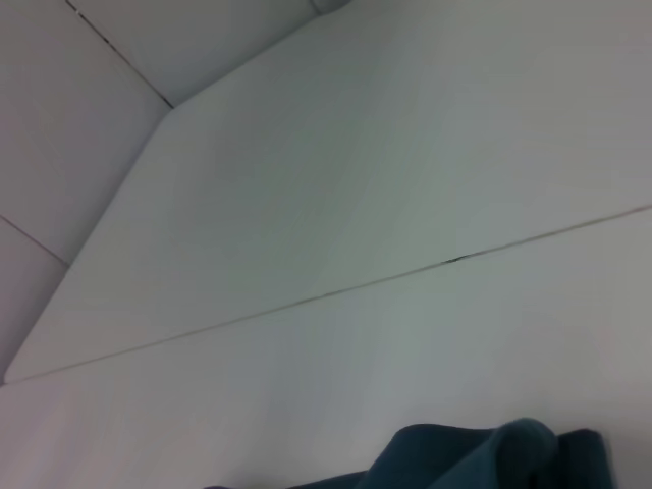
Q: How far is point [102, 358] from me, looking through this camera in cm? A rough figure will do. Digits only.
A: 67
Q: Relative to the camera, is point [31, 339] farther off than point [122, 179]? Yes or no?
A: no
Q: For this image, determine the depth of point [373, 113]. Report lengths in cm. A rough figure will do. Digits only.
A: 63
